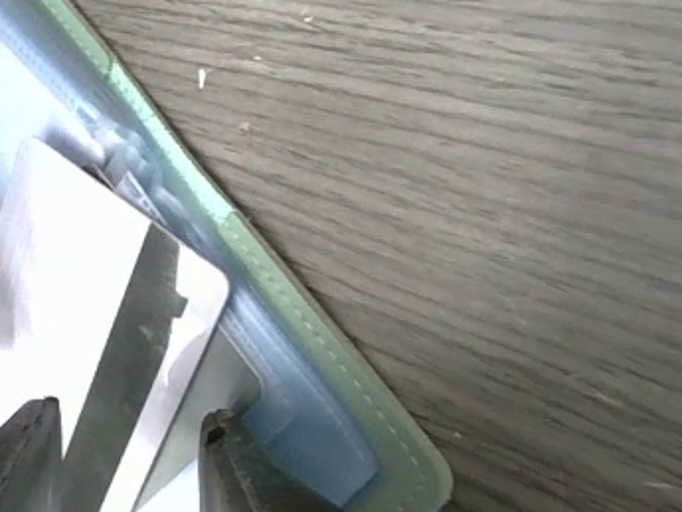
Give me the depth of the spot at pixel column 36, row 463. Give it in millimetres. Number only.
110
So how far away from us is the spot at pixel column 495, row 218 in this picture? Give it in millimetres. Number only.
122
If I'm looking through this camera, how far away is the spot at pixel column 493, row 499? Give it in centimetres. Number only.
12.5
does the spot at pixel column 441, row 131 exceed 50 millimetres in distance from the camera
yep
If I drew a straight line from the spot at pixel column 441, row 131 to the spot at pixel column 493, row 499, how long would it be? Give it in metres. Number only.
0.052
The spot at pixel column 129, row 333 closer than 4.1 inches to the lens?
nope
